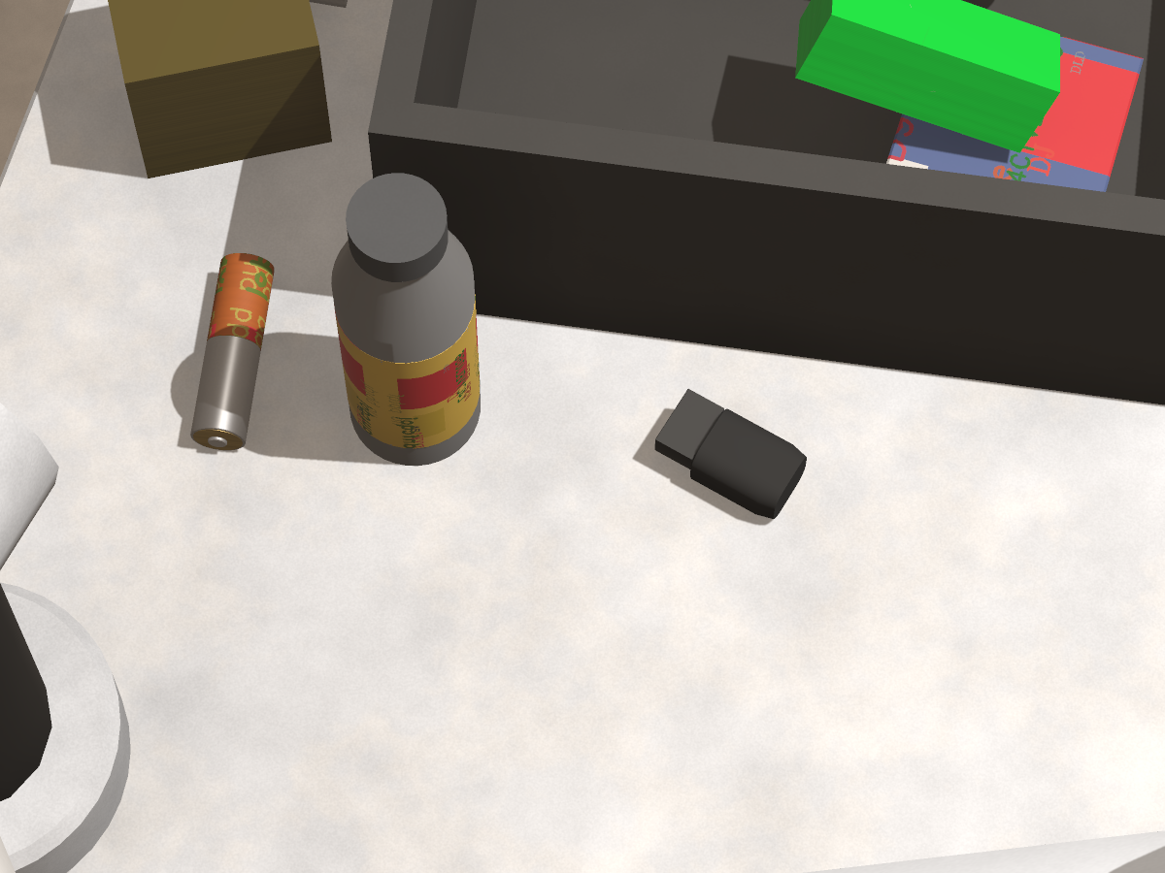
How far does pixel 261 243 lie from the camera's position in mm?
1133

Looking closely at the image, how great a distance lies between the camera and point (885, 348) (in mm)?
1102

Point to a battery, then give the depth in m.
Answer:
(232, 352), 1.097 m

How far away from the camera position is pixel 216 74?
3.577ft

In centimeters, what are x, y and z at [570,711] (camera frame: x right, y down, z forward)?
(-0.4, 8.9, 106.7)

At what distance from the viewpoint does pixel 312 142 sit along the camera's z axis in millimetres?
1146

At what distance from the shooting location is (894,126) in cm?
114.9

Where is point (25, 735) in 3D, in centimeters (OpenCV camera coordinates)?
(-16.7, 9.0, 99.6)

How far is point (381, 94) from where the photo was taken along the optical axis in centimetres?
102.0

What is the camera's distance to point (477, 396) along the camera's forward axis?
1.089 m

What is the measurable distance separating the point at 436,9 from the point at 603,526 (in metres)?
0.179

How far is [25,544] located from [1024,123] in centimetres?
35.7

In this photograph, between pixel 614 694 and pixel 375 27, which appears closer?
pixel 614 694

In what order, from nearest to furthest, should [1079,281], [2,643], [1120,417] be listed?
1. [2,643]
2. [1079,281]
3. [1120,417]

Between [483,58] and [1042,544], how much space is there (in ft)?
0.851

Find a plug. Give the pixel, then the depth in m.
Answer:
[731,455], 1.081 m

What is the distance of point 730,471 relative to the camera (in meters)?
1.080

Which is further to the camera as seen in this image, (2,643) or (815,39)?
(815,39)
